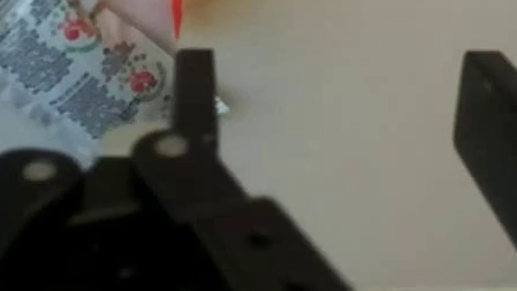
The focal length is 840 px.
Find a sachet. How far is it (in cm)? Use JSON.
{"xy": [61, 56], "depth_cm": 22.8}
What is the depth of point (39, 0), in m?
0.221
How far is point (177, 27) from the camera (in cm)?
23.6
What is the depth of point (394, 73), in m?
0.270
